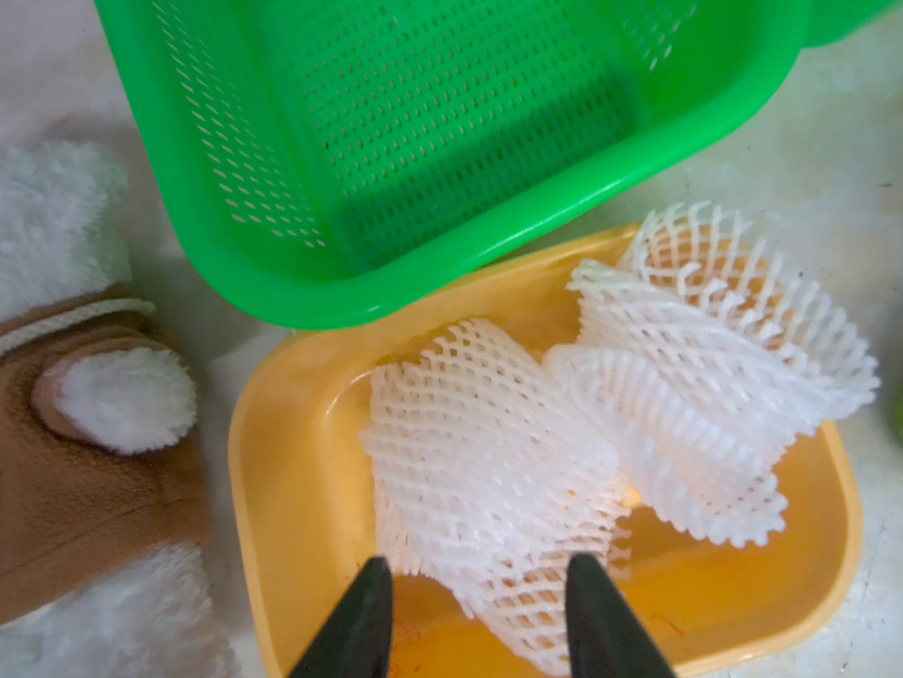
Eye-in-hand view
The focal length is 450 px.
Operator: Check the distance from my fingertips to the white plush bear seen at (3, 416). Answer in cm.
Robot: 21
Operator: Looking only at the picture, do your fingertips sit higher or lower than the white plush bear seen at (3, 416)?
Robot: Lower
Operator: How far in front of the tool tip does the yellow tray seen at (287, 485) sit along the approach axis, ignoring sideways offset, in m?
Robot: 0.10
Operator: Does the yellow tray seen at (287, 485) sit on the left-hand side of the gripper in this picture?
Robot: Yes
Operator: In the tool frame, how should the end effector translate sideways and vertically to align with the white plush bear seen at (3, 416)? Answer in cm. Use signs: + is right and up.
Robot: [-19, -2]
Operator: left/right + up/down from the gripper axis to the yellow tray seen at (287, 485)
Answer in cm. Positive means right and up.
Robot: [-9, -8]
